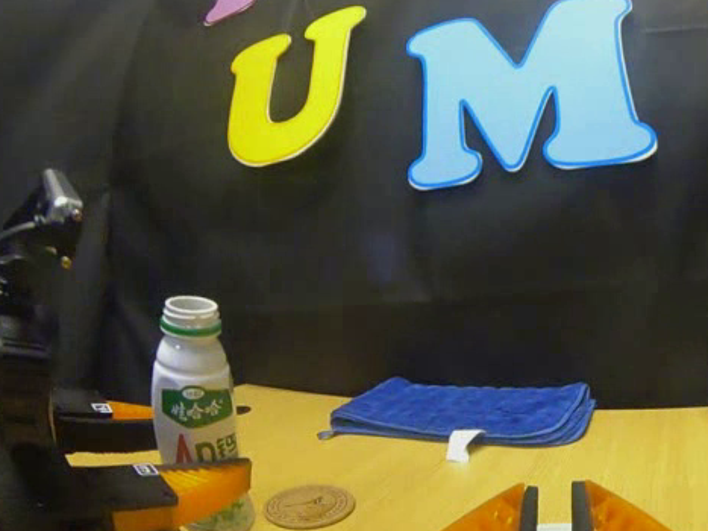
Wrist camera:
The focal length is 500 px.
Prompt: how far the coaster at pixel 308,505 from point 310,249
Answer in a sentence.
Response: The estimated distance from point 310,249 to the coaster at pixel 308,505 is 53.0 cm.

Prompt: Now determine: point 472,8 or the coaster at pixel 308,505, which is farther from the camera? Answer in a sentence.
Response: Of point 472,8 and the coaster at pixel 308,505, the camera is farther from point 472,8.

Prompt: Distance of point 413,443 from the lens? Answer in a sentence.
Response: Looking through the camera, point 413,443 is about 57.2 cm away.

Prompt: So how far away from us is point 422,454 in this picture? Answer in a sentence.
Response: Seen from the camera, point 422,454 lies at a depth of 53.1 cm.

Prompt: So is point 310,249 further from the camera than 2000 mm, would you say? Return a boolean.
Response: False

